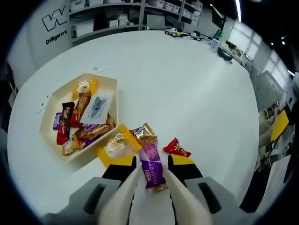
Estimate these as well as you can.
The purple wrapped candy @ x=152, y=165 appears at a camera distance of 0.13 metres.
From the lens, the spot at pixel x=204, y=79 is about 0.31 metres away.
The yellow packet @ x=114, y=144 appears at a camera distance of 0.14 metres.
